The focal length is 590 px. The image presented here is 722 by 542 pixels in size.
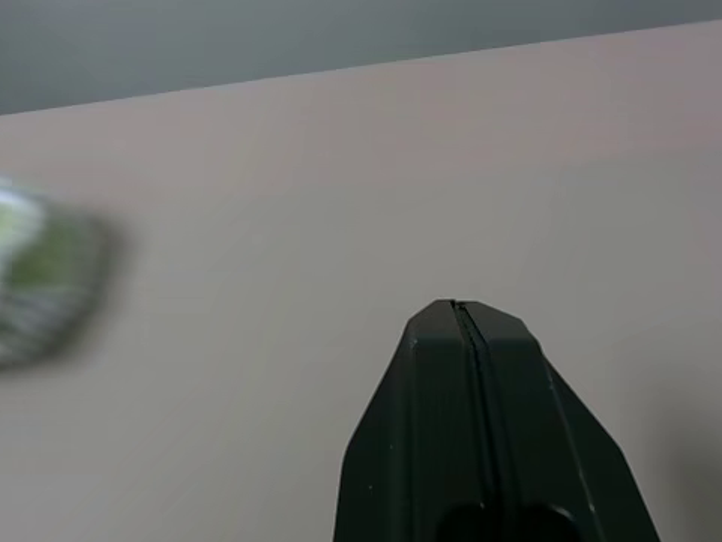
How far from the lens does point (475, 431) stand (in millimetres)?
64

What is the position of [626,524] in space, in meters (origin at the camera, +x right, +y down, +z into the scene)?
(0.026, 0.025, 0.058)

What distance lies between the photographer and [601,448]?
64mm

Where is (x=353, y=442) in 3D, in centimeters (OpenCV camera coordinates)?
(-0.1, 1.9, 6.7)

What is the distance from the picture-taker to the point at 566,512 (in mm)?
57

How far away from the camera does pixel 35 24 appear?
2.967 ft

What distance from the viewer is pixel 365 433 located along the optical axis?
68 millimetres

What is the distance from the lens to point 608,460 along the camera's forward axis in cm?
6.3

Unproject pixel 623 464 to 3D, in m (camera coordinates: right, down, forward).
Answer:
(0.028, 0.021, 0.063)

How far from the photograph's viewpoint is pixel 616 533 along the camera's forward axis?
0.186ft

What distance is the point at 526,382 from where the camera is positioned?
69 mm

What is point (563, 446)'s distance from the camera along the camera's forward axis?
63mm
